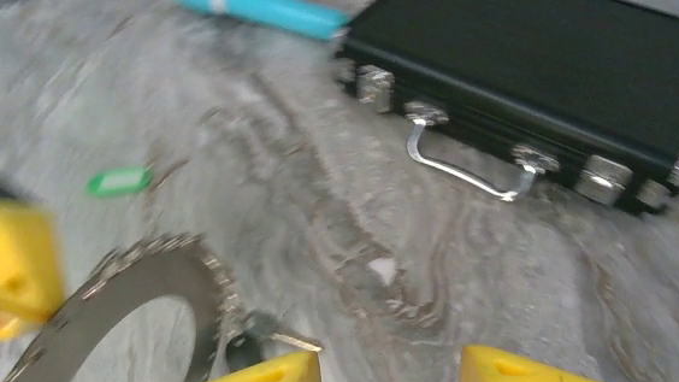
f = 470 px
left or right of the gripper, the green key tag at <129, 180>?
left
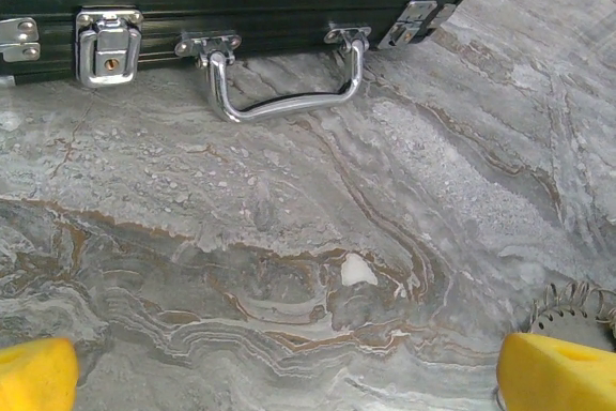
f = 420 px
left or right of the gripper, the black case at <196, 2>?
left
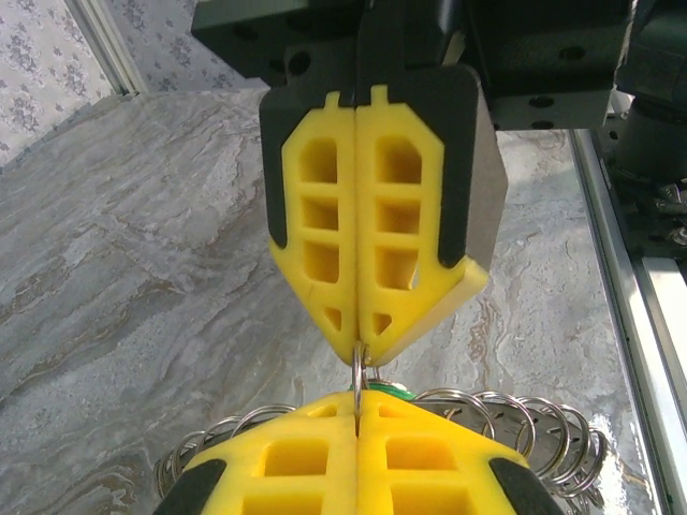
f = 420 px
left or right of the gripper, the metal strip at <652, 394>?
right
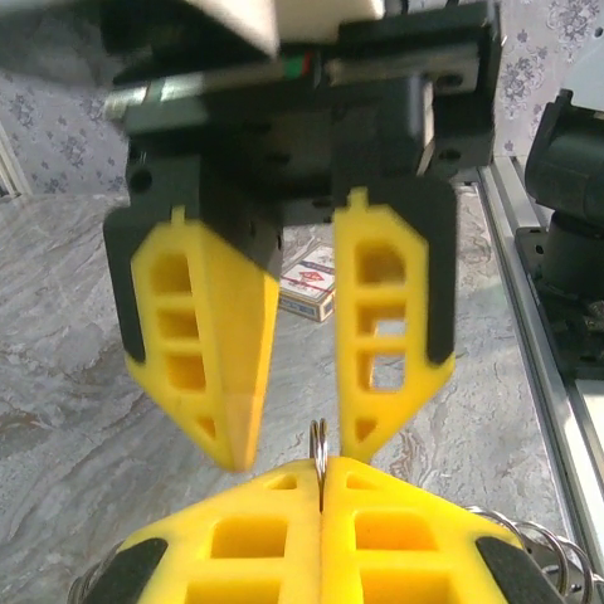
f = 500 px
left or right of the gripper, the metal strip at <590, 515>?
right
